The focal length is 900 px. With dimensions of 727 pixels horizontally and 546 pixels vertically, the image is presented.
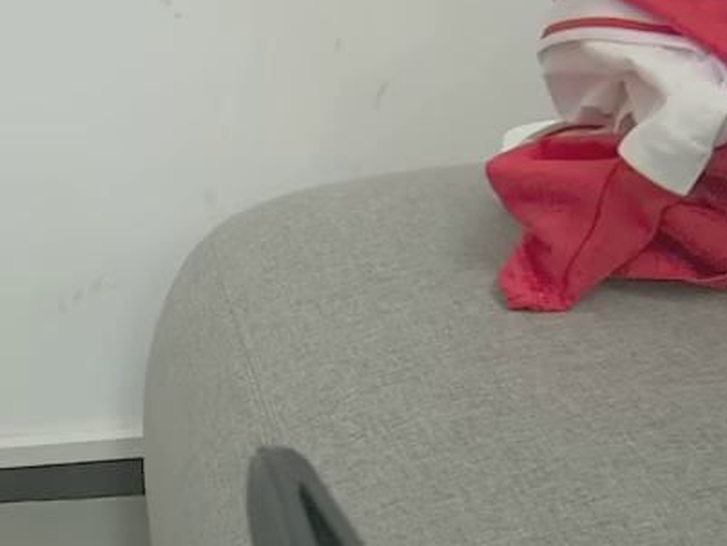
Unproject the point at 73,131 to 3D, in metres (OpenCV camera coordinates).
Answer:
(-0.205, -0.106, 0.629)

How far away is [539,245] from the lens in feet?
1.283

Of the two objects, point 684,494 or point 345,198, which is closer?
point 684,494

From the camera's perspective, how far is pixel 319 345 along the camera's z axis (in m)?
0.384

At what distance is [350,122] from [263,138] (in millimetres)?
63

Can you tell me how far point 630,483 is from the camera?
29.4 cm

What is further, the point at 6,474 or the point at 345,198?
the point at 6,474

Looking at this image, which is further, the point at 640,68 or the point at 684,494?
the point at 640,68

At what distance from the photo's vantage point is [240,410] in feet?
1.236

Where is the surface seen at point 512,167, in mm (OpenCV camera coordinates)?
(54, -40, 386)

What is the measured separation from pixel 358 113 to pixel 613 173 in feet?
1.138

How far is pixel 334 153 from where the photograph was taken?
0.695 metres

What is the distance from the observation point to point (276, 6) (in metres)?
0.638

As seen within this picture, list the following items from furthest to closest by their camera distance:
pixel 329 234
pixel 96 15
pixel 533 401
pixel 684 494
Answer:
pixel 96 15 → pixel 329 234 → pixel 533 401 → pixel 684 494

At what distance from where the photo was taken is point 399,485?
0.306m

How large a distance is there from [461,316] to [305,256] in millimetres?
100

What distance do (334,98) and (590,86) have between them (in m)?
0.317

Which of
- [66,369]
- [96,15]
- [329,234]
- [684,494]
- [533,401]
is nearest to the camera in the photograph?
[684,494]

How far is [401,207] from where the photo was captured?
485mm

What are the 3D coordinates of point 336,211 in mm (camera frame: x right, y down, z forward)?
(-16, -33, 494)

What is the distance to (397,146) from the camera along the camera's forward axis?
70.7cm

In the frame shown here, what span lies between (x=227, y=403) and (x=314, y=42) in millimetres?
344

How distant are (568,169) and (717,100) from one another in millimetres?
57
